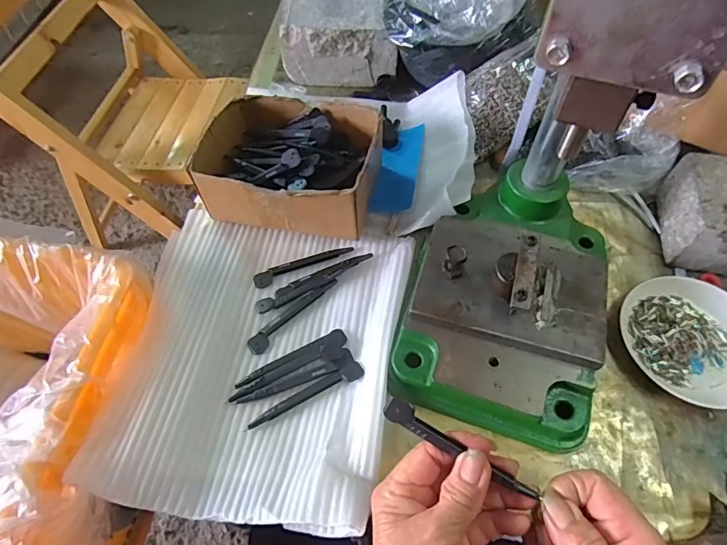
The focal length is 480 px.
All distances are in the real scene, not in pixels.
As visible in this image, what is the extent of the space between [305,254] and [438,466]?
0.250 m

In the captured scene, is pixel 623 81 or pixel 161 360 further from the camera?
pixel 161 360

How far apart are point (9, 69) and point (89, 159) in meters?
0.165

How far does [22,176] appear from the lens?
1.234 meters

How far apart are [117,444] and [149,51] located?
92.6 centimetres

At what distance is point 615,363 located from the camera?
41.4 centimetres

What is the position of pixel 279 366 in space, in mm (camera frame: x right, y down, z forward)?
(-69, 78, 400)

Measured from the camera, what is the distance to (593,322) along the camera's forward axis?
0.378m

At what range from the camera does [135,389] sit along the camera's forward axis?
38.2cm

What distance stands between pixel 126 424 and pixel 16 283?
192 mm

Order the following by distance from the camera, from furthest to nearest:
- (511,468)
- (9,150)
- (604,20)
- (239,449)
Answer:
(9,150)
(239,449)
(511,468)
(604,20)

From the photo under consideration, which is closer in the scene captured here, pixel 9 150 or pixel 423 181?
pixel 423 181

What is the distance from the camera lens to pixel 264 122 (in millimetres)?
519

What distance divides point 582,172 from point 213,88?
0.778 m

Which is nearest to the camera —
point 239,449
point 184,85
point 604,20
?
point 604,20

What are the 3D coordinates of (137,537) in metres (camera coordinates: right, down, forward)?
(-0.243, 0.285, 0.519)

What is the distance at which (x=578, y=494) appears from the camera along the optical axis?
0.891 feet

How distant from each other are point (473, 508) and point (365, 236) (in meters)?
0.275

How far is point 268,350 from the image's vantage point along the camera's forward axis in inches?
16.39

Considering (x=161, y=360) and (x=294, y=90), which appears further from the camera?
(x=294, y=90)

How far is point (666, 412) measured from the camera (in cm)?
38.9

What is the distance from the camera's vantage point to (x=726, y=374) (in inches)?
15.83

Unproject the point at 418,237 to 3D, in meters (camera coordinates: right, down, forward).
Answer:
(0.054, -0.034, 0.471)
